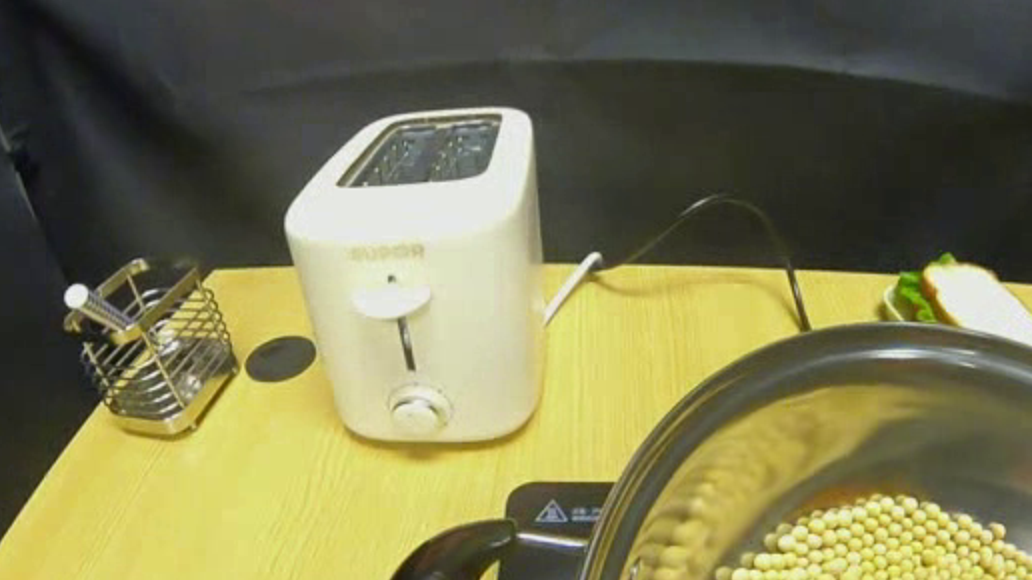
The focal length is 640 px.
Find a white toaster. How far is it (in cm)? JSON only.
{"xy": [415, 227], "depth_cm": 27.0}
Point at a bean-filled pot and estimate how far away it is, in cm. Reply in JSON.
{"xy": [913, 541], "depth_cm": 20.7}
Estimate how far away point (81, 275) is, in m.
0.59
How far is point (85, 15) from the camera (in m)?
0.40
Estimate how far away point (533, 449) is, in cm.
36.0
